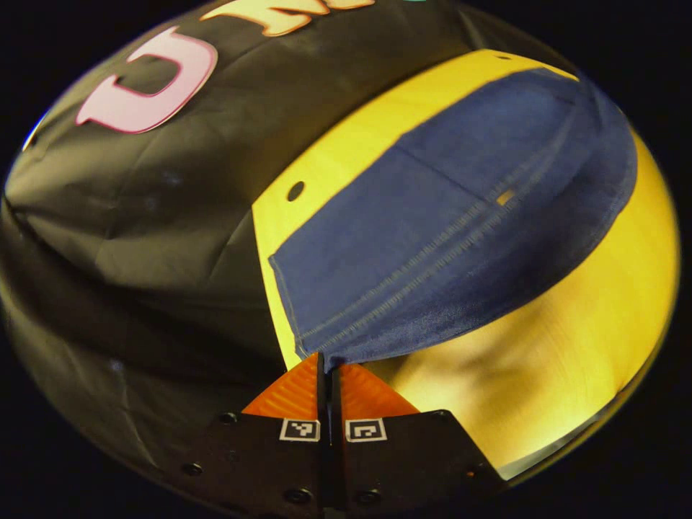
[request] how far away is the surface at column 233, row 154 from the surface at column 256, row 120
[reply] 7.2 cm
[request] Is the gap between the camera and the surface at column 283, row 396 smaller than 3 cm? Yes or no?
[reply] no
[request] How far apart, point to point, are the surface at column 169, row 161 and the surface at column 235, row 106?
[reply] 13.5 cm
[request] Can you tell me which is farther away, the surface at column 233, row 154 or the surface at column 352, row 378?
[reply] the surface at column 233, row 154
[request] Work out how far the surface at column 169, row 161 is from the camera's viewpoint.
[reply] 23.8 cm
